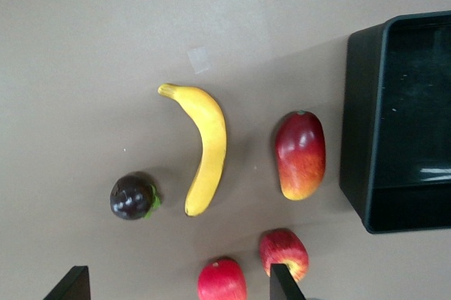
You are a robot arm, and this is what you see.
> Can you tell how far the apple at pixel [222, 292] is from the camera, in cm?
44.1 cm
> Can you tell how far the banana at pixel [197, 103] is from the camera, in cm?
38.3 cm
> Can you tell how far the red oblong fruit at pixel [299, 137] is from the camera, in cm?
37.3 cm
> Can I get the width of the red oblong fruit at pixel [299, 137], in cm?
6.0 cm
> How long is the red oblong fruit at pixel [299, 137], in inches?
4.7 in
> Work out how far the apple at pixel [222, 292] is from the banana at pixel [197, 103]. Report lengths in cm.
27.2 cm
